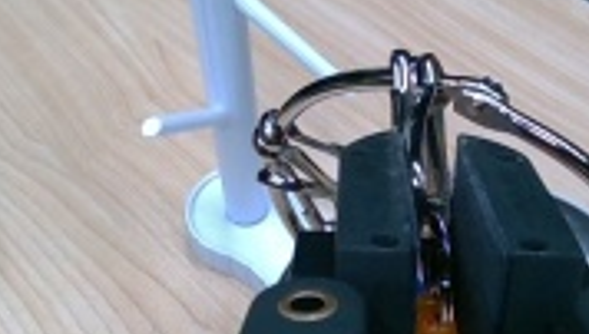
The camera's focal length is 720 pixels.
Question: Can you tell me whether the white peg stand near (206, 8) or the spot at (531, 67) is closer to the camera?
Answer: the white peg stand near (206, 8)

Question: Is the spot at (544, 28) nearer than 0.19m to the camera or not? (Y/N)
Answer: N

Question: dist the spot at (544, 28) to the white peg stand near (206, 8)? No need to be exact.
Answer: ~0.27m

